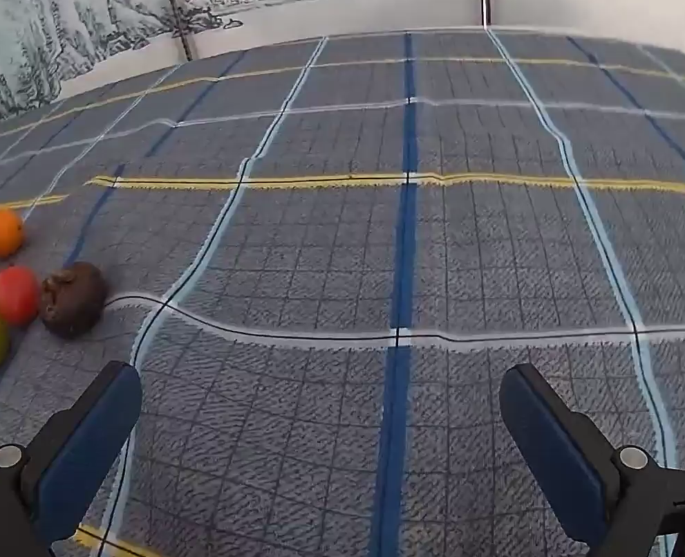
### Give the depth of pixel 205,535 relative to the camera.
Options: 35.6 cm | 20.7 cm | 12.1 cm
12.1 cm

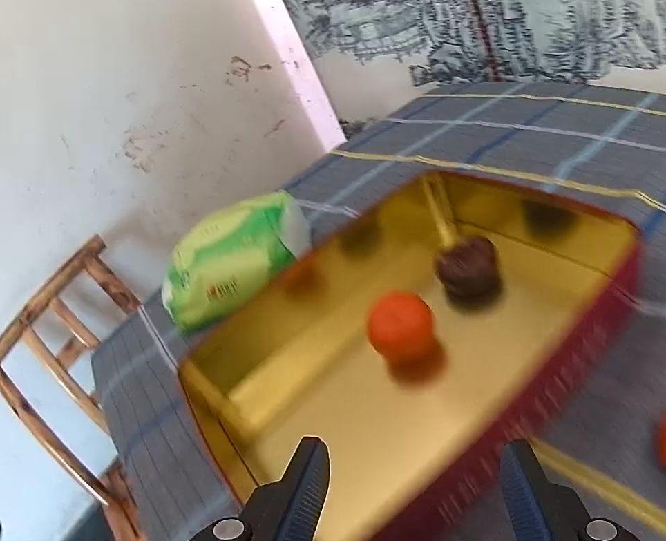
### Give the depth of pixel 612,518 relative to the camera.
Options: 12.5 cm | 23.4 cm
12.5 cm

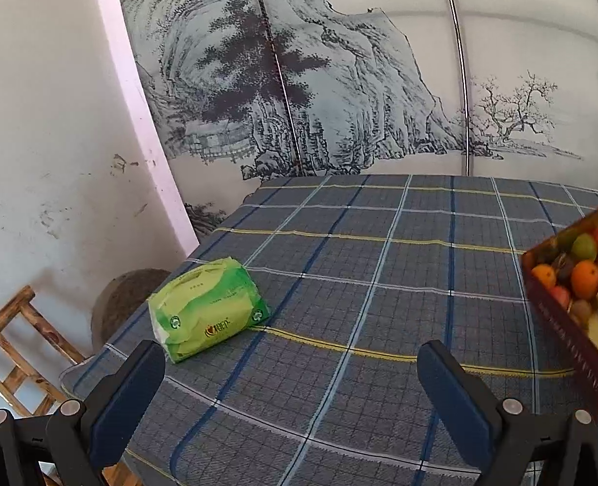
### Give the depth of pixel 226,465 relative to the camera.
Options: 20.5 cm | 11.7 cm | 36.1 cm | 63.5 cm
20.5 cm

